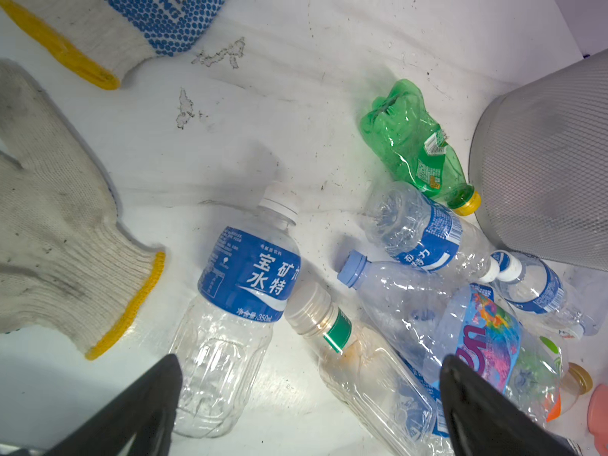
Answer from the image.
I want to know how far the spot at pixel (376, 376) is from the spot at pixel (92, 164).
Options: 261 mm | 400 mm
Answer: 261 mm
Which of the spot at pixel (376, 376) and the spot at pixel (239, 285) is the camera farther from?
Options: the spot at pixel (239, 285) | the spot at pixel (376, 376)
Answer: the spot at pixel (376, 376)
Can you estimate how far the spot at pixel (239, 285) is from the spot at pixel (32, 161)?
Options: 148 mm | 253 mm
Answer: 148 mm
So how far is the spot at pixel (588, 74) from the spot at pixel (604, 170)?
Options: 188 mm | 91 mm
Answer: 91 mm
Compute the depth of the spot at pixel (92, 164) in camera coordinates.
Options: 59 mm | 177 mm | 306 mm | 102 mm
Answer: 177 mm
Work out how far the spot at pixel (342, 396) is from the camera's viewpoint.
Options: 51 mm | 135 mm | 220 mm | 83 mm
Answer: 220 mm
